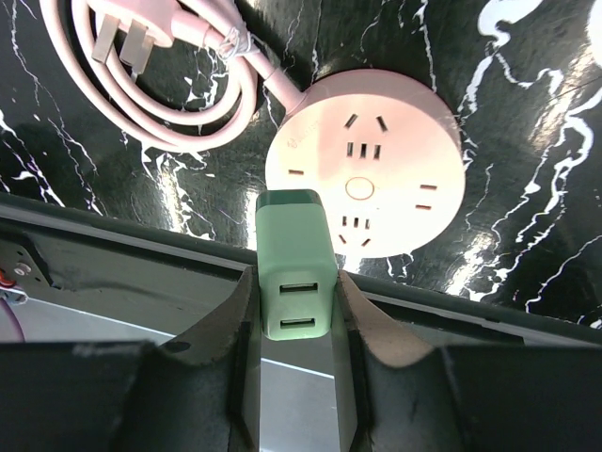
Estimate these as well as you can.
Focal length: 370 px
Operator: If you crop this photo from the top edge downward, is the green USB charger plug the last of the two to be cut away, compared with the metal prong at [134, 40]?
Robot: Yes.
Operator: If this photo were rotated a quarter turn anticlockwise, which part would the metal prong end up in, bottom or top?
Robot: Bottom.
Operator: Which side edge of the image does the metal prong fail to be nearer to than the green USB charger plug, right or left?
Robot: Right.
